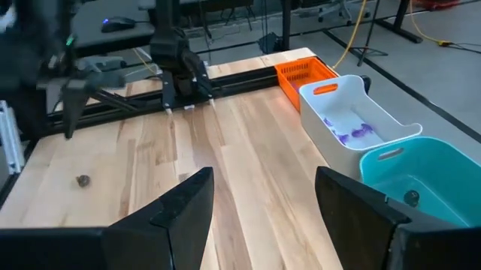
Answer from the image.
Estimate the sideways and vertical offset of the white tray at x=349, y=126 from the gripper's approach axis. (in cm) right: 20.6, then down: 10.5
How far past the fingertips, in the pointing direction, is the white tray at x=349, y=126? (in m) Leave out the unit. 0.383
